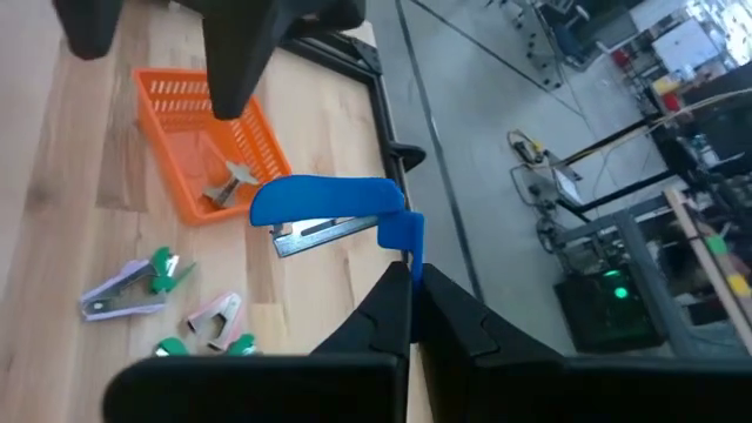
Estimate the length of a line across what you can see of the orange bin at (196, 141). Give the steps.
Physical size ≈ 15.5 cm
Edge pixels: (182, 70), (244, 213)
Size in the image = √((244 − 182)² + (213 − 70)²) = 156 px
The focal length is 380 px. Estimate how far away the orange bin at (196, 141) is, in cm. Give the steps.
Depth = focal length × physical size ÷ size in the image = 380 × 15.5 ÷ 156 = 37.8 cm
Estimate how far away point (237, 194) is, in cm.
39.9
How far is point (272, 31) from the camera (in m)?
0.16
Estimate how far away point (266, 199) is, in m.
0.10
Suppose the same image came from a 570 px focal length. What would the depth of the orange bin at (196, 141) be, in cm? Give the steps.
Depth = focal length × physical size ÷ size in the image = 570 × 15.5 ÷ 156 = 56.6 cm
